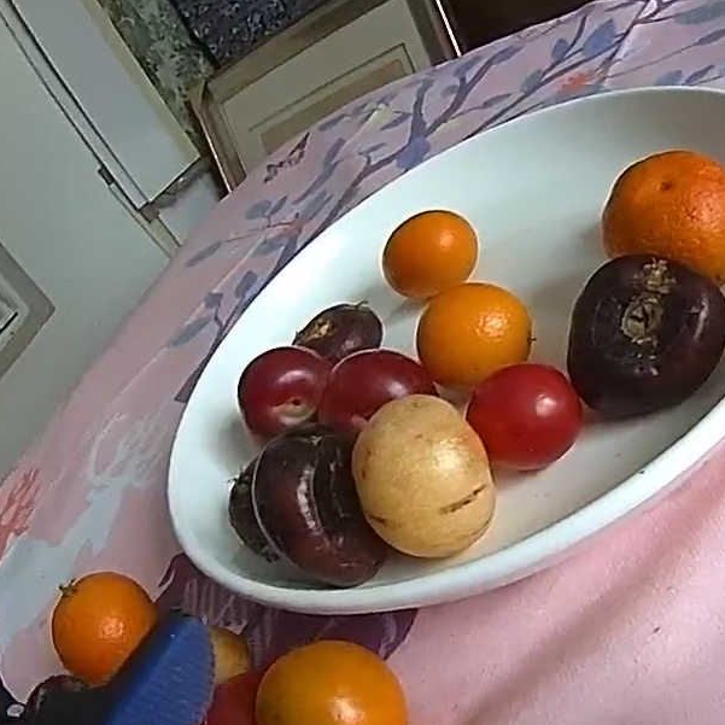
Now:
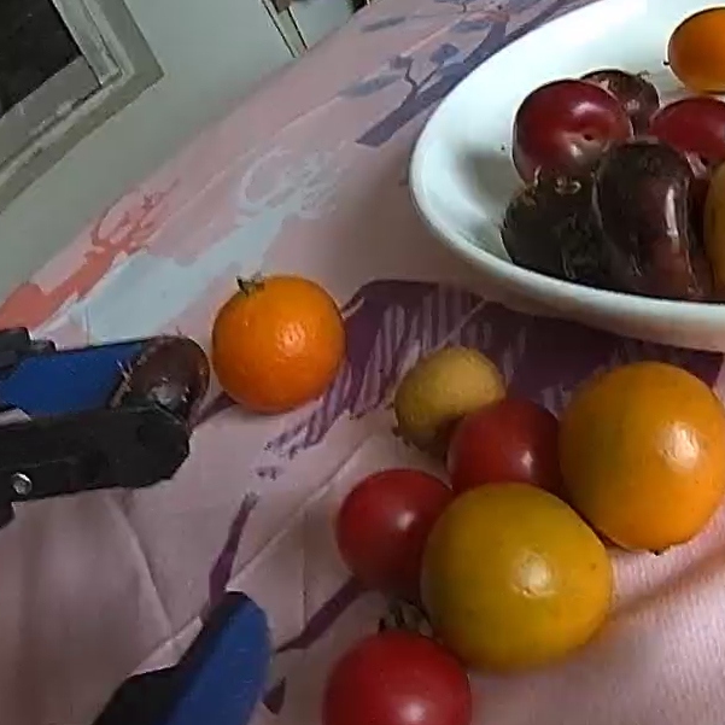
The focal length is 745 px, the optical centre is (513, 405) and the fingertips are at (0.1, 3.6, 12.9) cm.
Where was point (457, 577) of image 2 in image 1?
out of view
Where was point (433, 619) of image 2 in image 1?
out of view
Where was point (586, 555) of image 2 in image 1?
out of view
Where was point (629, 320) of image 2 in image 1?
[306, 605]
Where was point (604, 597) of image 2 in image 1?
out of view
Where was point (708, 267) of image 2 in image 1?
[370, 534]
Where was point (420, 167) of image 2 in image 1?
[172, 461]
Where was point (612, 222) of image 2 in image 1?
[267, 521]
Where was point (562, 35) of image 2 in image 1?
[304, 269]
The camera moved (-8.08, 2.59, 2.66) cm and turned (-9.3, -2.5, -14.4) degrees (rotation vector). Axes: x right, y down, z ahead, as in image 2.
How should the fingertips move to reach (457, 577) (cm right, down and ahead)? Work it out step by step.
Same point in image 1: out of view, so can't triangulate
Depth ≈ 13.3 cm
Right of the camera = (x − centre x) × depth ÷ focal length = (457 − 513) × 13.3 ÷ 745 = -1.0 cm
Down from the camera = (y − centre y) × depth ÷ focal length = (577 − 405) × 13.3 ÷ 745 = 3.1 cm
Offset = (right, down, depth) − fingertips = (-1.0, 3.1, 13.3) − (0.1, 3.6, 12.9) = (-1.1, -0.5, 0.4) cm
Is that point where the fingertips would close? yes
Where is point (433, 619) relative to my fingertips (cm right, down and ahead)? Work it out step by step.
Same point in image 1: out of view, so can't triangulate
Depth ≈ 13.9 cm
Right of the camera = (x − centre x) × depth ÷ focal length = (433 − 513) × 13.9 ÷ 745 = -1.5 cm
Down from the camera = (y − centre y) × depth ÷ focal length = (619 − 405) × 13.9 ÷ 745 = 4.0 cm
Offset = (right, down, depth) − fingertips = (-1.5, 4.0, 13.9) − (0.1, 3.6, 12.9) = (-1.6, 0.4, 1.0) cm
Is that point where the fingertips would close? maybe
